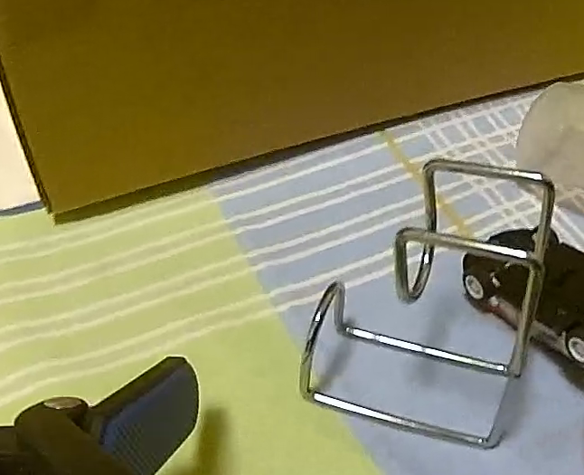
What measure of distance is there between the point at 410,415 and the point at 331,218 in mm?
77

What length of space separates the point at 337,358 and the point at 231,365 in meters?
0.030

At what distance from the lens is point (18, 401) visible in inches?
7.03

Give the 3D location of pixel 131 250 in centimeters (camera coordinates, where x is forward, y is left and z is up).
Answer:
(21.7, 5.3, -0.4)

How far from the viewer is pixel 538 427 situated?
0.552 ft

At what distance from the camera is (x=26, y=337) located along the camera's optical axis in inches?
7.61

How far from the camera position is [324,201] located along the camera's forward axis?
0.757 feet

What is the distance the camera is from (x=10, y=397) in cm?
17.9

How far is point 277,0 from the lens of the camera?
0.638 feet

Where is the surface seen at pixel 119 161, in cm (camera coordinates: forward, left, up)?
(21.8, 5.7, 2.4)

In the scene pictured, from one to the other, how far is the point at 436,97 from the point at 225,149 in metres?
0.084

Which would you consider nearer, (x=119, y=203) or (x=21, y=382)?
(x=21, y=382)

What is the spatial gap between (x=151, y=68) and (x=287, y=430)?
111 millimetres

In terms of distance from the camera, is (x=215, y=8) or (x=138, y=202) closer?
(x=215, y=8)

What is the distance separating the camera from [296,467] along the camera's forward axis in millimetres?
165

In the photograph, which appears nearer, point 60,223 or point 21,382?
point 21,382

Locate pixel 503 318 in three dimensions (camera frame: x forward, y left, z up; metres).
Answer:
(0.189, -0.061, -0.024)

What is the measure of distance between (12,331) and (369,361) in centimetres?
10.9

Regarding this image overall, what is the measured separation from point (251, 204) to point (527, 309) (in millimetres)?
101

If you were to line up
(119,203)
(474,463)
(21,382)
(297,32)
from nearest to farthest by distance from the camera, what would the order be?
1. (474,463)
2. (21,382)
3. (297,32)
4. (119,203)

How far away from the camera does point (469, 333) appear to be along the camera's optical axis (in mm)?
191

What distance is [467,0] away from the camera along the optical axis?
220mm

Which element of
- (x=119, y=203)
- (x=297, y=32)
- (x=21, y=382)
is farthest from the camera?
(x=119, y=203)
